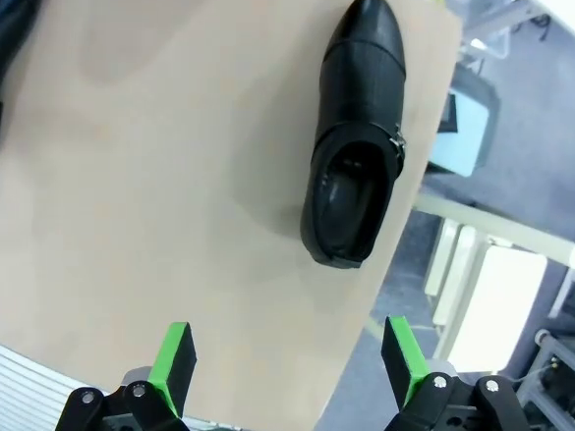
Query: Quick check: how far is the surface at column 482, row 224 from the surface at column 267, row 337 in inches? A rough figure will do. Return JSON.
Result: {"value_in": 20}
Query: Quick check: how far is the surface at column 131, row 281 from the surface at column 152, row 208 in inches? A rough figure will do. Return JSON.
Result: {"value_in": 4}
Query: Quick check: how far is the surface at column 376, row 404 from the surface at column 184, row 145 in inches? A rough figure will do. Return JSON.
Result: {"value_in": 63}
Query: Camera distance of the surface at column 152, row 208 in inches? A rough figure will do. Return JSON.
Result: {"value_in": 14}
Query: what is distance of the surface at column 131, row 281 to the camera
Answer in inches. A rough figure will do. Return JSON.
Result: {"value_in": 15}
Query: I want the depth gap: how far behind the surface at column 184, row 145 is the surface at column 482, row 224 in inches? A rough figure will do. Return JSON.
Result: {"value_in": 12}
